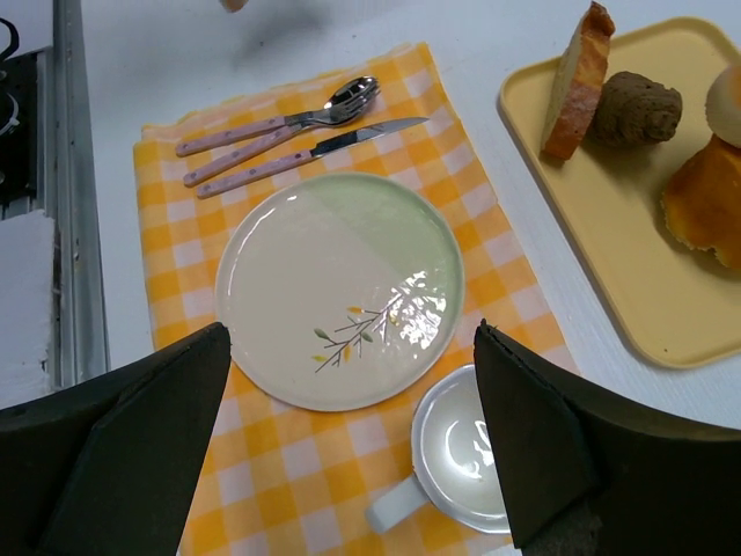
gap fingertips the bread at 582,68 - 321 millimeters.
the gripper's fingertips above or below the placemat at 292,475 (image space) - Above.
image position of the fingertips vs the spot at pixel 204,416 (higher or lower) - Higher.
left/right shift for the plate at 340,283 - 20 millimeters left.
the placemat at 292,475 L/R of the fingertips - Left.
